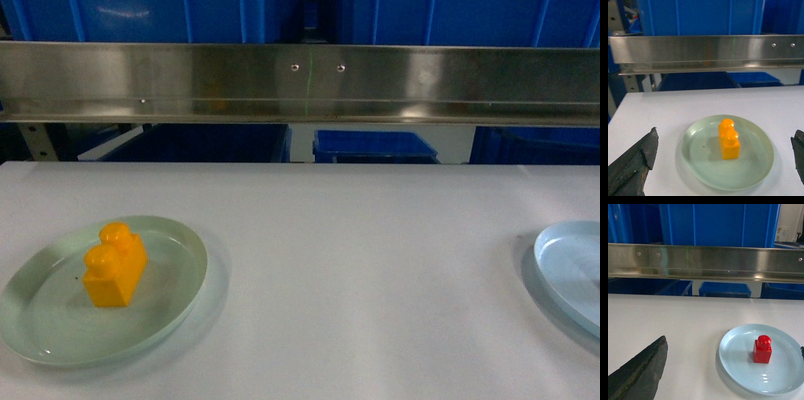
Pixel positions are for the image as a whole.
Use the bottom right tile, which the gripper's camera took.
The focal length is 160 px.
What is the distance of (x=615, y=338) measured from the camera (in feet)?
1.347

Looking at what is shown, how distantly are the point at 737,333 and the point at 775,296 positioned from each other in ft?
1.601

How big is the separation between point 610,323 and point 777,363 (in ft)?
1.422

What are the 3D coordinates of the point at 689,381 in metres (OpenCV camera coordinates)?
(-0.031, 0.149, 0.304)

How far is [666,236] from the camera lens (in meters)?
0.467

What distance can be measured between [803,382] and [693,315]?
1.032 feet

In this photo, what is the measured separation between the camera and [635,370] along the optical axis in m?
0.072

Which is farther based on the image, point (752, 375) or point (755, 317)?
point (755, 317)

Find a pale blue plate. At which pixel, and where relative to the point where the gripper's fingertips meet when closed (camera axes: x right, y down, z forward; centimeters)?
[750,375], offset (6.8, 11.6, 20.2)

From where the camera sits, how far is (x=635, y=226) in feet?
1.647

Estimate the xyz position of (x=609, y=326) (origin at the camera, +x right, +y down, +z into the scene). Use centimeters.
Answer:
(-25.2, 6.6, 44.7)

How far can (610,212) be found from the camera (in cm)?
45.0

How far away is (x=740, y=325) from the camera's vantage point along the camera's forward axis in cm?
43.9

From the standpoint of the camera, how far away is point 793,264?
456 millimetres

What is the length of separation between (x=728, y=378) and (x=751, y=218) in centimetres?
39.0

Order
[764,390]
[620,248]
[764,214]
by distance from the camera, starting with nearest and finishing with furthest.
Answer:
[764,390], [764,214], [620,248]

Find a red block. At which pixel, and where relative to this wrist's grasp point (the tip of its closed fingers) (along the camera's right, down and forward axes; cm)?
[762,349], offset (9.4, 6.9, 21.1)

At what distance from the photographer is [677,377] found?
0.312m

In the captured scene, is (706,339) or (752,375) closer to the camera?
(752,375)
